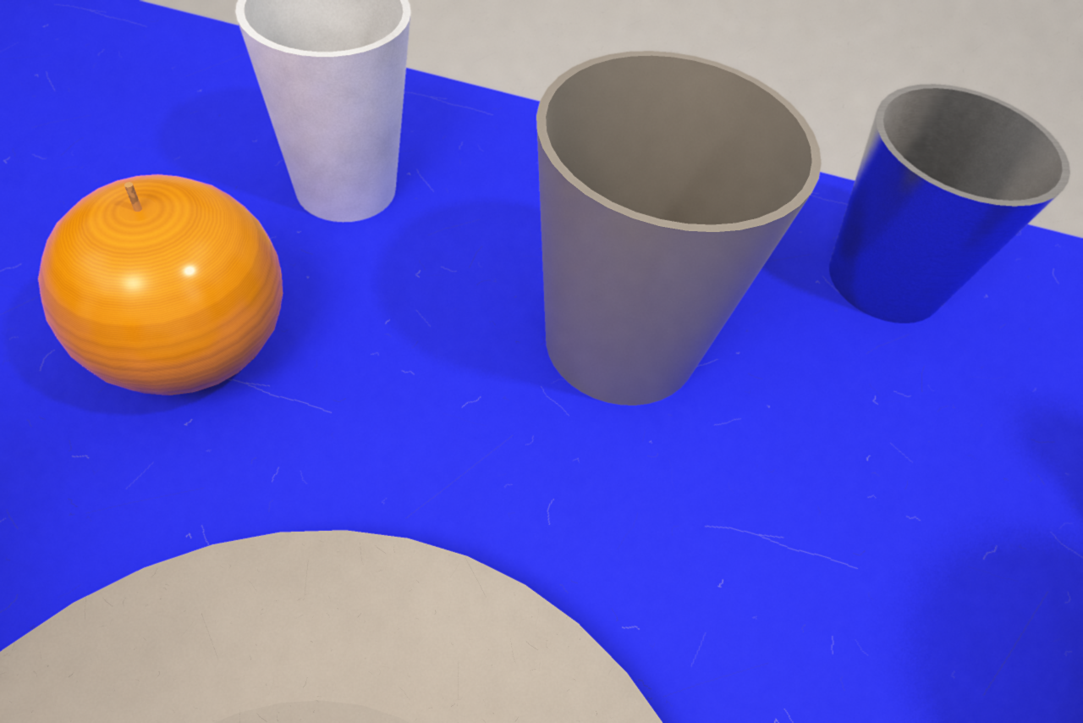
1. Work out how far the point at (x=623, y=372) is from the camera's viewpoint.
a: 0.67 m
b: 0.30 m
b
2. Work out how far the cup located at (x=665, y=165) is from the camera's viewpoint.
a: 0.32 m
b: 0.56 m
a
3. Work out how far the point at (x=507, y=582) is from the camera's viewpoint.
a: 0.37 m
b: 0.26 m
b
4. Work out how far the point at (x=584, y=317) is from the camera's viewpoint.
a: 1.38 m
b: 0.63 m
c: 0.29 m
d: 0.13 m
c
